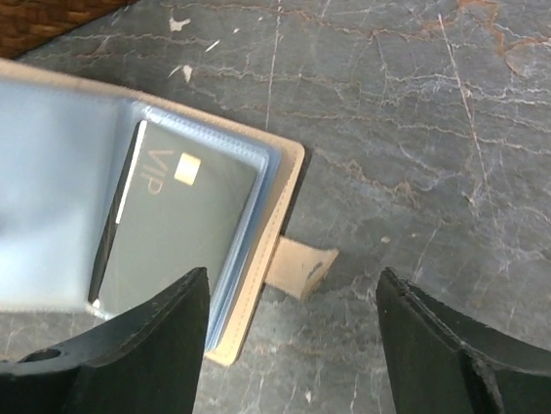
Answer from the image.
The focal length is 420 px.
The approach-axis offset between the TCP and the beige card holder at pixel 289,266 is 2.3 cm.
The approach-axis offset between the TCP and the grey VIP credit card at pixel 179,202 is 4.1 cm.
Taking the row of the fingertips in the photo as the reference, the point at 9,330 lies below it.
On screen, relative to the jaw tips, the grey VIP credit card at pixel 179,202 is higher.
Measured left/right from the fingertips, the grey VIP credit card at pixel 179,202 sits 4.9 cm to the left.
